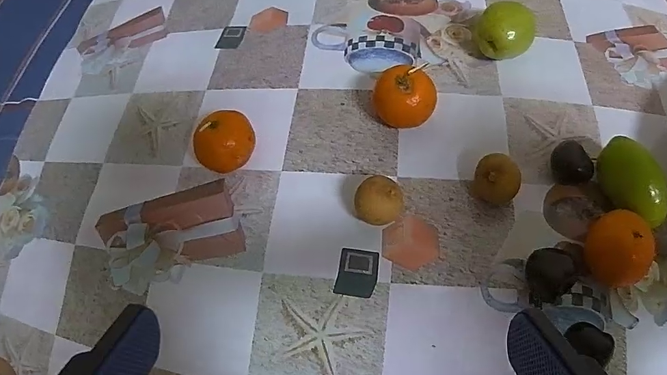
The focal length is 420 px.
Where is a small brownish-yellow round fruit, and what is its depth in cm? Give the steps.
Pixel: (377, 201)
Edges: (378, 175), (378, 225)
Size in the image = 225 - 175 = 50 px
Physical size ≈ 2.5 cm
Distance from the camera = focal length * physical size / size in the image = 420 * 2.5 / 50 = 21.0 cm
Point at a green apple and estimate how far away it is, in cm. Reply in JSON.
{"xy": [506, 26], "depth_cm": 23.7}
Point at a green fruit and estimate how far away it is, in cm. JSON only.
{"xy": [631, 180], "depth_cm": 18.5}
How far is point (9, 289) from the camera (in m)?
0.229
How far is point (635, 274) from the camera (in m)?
0.165
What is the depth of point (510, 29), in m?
0.236
